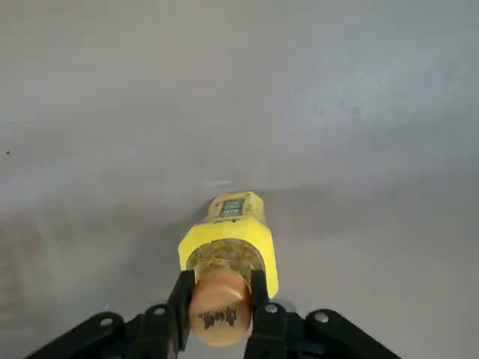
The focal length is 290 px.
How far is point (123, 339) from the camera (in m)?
0.084
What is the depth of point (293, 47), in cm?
32.6
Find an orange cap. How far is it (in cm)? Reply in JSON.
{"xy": [220, 306], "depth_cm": 13.0}
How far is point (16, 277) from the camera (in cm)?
36.8
